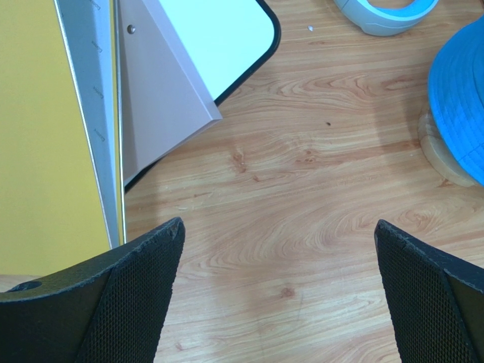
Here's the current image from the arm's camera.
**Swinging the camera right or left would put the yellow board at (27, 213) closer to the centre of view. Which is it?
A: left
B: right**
A

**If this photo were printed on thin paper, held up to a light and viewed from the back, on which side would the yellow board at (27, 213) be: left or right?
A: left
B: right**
B

